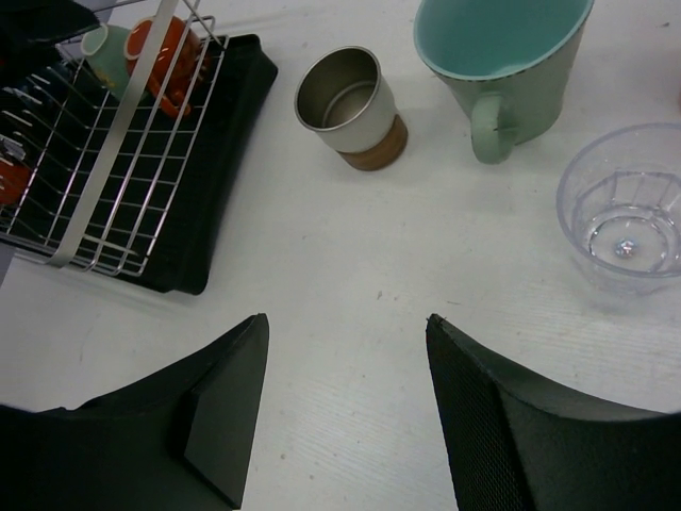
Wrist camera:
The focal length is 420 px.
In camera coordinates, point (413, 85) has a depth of 396 mm.
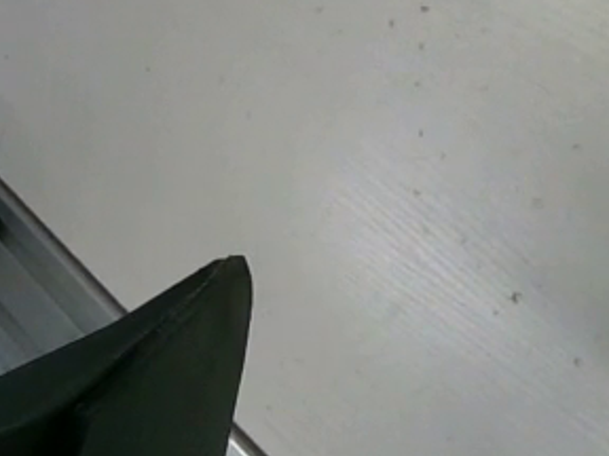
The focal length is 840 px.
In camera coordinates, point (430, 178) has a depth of 323 mm.
